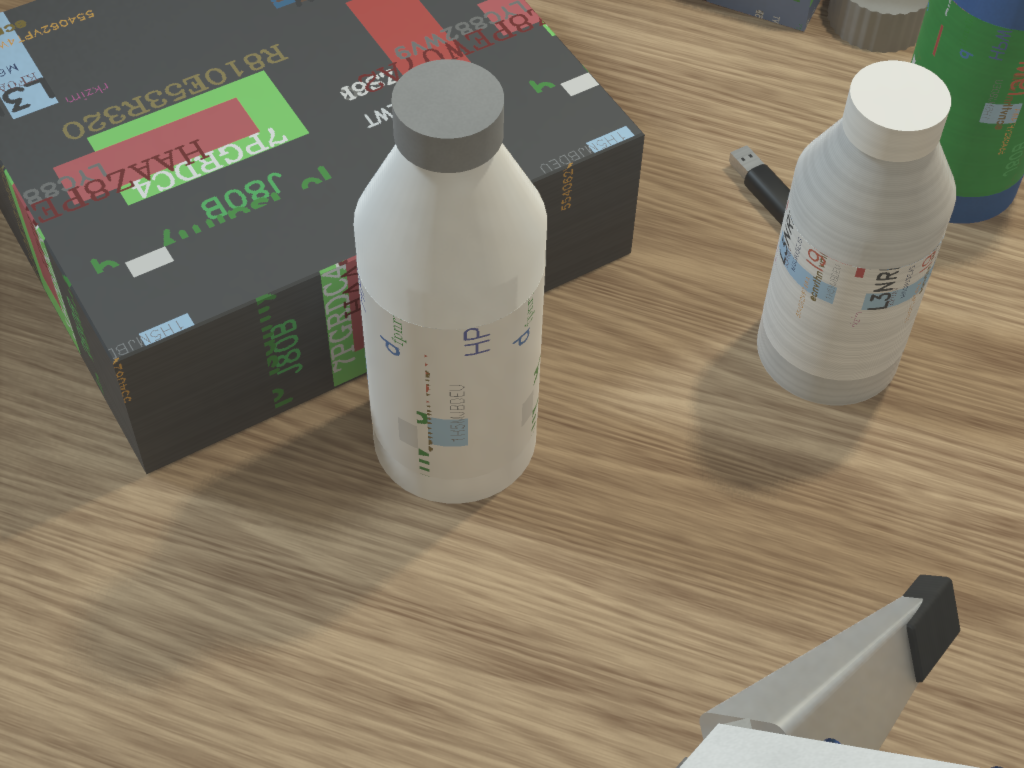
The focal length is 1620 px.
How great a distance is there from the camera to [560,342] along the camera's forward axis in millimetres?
583

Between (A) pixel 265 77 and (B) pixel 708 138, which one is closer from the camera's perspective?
(A) pixel 265 77

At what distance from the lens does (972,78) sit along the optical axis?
564mm

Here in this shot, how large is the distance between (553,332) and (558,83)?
8.9 cm

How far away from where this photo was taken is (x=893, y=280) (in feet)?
1.69

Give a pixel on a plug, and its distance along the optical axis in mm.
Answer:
[761, 181], 618 mm

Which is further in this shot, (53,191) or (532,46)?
(532,46)

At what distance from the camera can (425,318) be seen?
0.46 meters

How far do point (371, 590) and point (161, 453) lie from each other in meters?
0.09

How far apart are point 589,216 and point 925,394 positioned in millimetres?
135

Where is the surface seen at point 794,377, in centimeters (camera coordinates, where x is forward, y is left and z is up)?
(56.4, -9.9, 0.2)

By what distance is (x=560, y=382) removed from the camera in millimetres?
572

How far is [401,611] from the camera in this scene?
518 mm

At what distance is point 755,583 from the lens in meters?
0.53

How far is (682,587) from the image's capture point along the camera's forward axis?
0.53m

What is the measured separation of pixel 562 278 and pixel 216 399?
138 mm

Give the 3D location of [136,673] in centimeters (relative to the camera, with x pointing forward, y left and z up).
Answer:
(50.3, 11.7, -9.0)

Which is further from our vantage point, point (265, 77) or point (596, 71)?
point (596, 71)
